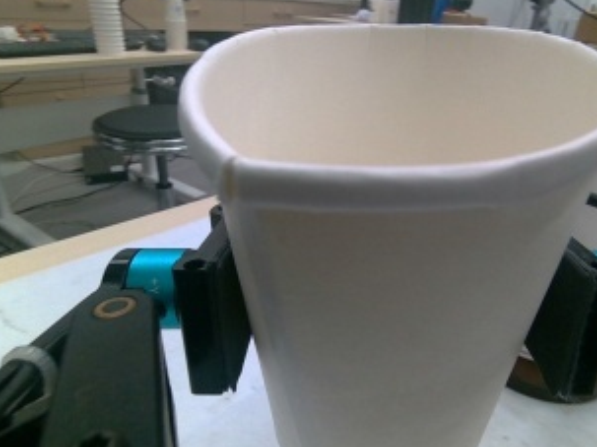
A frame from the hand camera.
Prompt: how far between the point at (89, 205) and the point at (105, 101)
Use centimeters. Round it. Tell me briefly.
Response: It comes to 43 centimetres.

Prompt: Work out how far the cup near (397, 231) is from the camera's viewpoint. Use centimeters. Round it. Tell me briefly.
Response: It's roughly 5 centimetres from the lens.

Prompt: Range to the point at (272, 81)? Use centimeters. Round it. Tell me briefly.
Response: I'd estimate 9 centimetres.

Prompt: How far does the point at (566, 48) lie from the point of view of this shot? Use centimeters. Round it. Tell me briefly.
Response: I'd estimate 7 centimetres.

